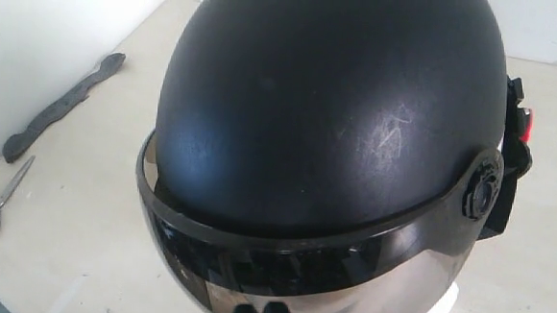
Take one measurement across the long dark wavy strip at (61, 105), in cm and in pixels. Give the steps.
Actual size ≈ 29.9 cm
Edges: (4, 156), (121, 53)
Apparent size = √((121 - 4)² + (156 - 53)²) = 156 px
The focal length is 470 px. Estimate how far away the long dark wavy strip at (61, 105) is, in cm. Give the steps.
Distance from the camera = focal length · actual size / apparent size = 470 · 29.9 / 156 = 90.1 cm
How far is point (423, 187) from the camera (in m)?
0.227
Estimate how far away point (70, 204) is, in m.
0.771
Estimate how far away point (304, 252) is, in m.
0.217
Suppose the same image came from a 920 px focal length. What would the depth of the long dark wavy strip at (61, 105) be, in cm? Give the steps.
Distance from the camera = focal length · actual size / apparent size = 920 · 29.9 / 156 = 176.3 cm
